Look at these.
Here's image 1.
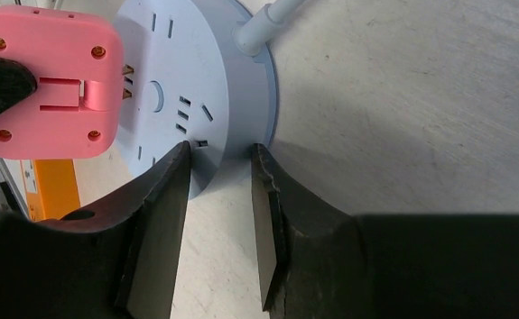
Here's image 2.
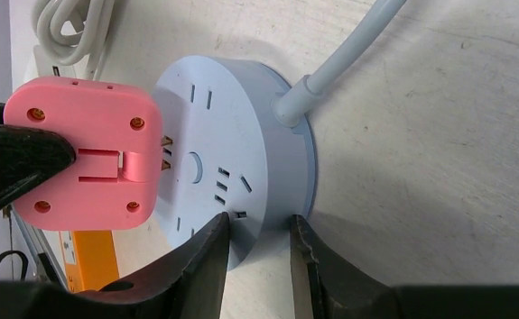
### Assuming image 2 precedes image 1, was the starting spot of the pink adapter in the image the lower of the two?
Yes.

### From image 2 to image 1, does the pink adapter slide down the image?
No.

